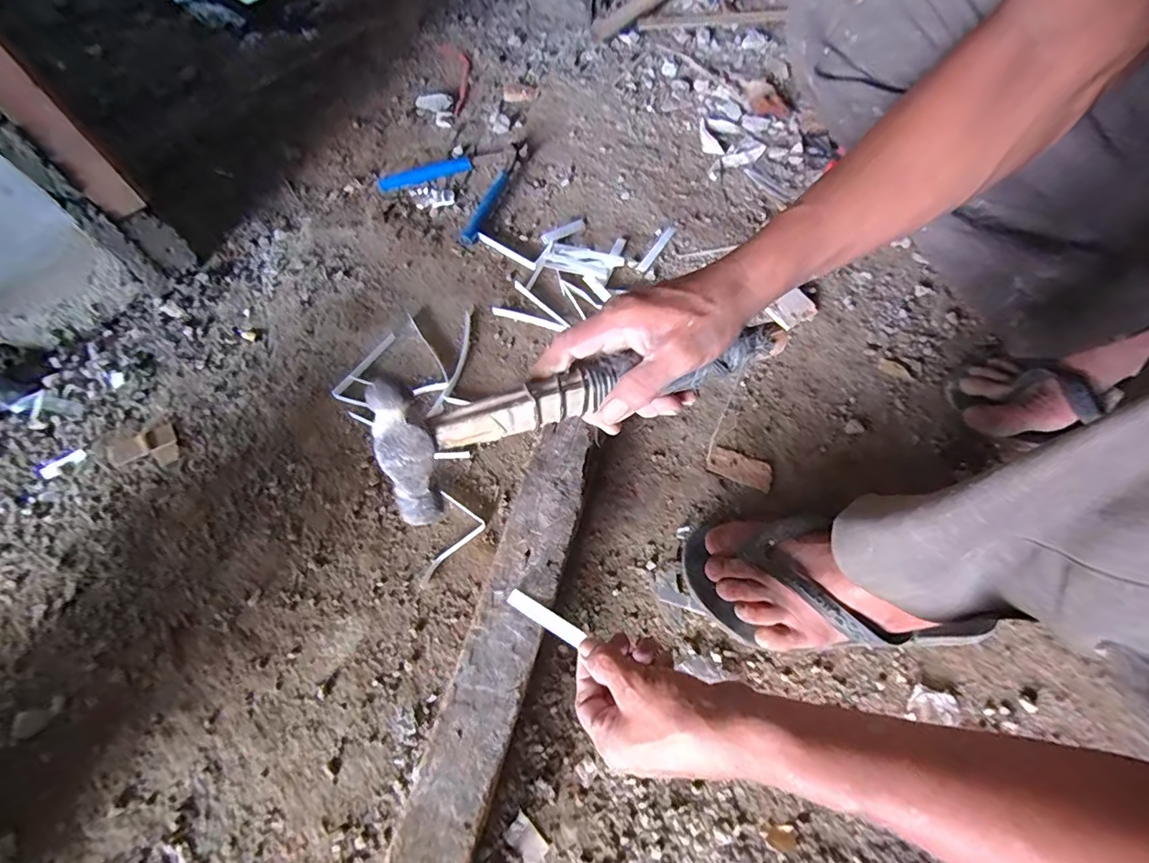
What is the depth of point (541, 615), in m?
0.409
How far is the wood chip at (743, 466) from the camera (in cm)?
52.4
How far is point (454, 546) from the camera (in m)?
0.494
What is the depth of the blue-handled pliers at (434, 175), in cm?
73.9
